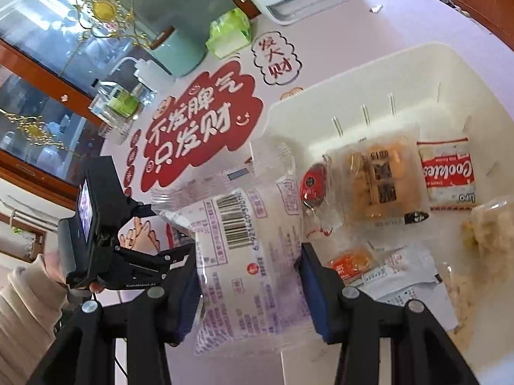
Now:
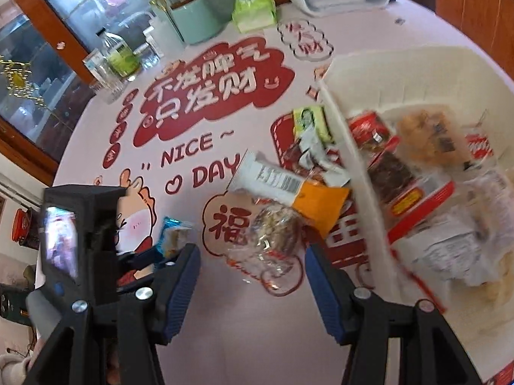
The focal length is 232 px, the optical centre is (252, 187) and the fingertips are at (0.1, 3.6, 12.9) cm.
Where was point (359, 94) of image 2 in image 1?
[311, 130]
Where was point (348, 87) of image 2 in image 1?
[294, 129]
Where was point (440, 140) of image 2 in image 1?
[385, 187]
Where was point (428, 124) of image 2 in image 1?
[371, 167]
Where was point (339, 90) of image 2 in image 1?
[287, 132]
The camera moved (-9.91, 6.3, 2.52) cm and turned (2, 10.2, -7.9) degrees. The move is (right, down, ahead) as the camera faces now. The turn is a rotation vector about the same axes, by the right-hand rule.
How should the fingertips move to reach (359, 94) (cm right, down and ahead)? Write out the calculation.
Same point in image 1: (311, 130)
Lens distortion: too large to triangulate
Depth by eye ≈ 24.2 cm
Right of the camera ≈ 12.9 cm
Down from the camera ≈ -11.2 cm
From the fingertips = (right, down, depth) - fingertips = (12.9, -11.2, 24.2) - (0.1, 3.6, 12.9) = (12.8, -14.8, 11.3) cm
Would closing now pinch that exact spot? no
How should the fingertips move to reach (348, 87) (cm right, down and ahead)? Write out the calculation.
Same point in image 1: (294, 129)
Lens distortion: too large to triangulate
Depth by eye ≈ 23.3 cm
Right of the camera ≈ 11.1 cm
Down from the camera ≈ -11.6 cm
From the fingertips = (right, down, depth) - fingertips = (11.1, -11.6, 23.3) - (0.1, 3.6, 12.9) = (11.0, -15.2, 10.4) cm
Would closing now pinch that exact spot? no
